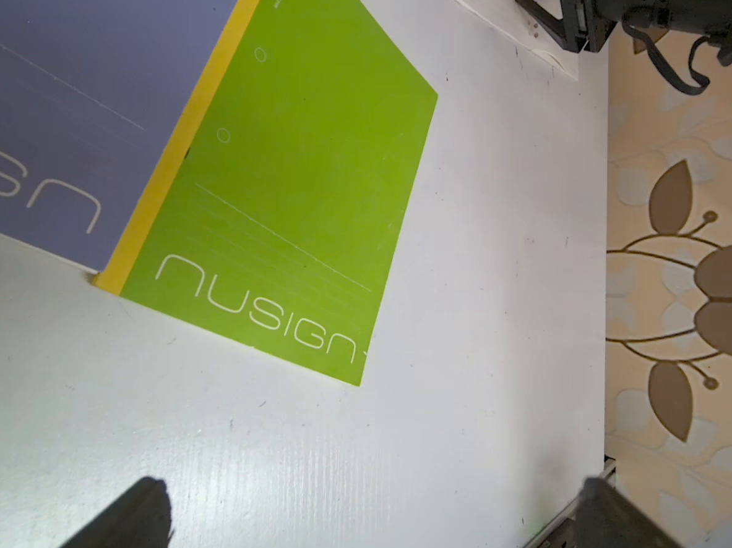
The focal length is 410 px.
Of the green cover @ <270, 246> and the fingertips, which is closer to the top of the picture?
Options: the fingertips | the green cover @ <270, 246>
the green cover @ <270, 246>
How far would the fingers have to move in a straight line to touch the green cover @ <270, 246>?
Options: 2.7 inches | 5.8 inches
5.8 inches
